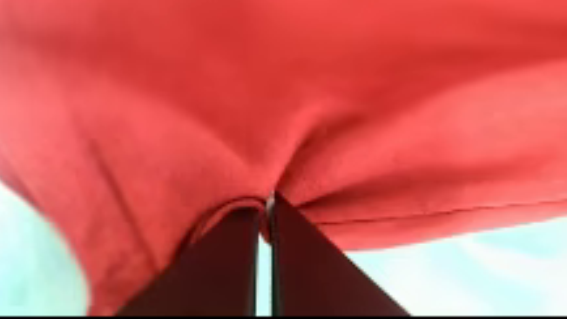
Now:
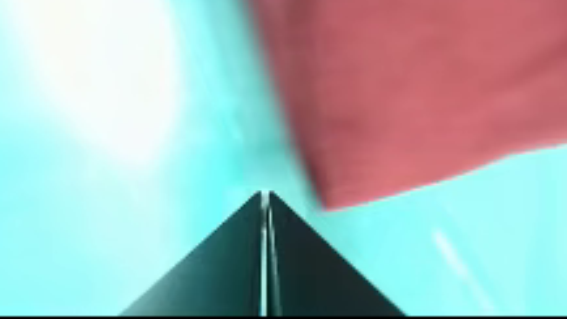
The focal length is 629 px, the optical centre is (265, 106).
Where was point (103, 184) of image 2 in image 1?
out of view
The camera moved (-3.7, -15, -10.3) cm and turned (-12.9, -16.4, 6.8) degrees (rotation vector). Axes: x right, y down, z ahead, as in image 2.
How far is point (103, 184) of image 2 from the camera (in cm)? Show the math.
In image 1: out of view, so can't triangulate
Estimated depth: about 31.5 cm
